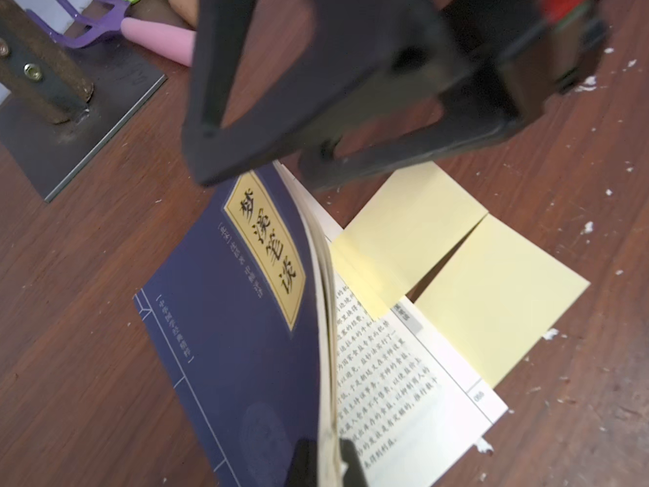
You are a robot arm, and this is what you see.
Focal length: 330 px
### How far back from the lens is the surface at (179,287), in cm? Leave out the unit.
21.5

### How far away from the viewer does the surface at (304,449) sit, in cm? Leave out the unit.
8.6

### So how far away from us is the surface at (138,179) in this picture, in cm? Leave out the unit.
25.8

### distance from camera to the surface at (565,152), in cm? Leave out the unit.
18.5

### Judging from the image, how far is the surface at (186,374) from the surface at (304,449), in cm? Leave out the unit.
13.5

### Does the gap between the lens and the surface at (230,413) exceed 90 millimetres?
Yes.

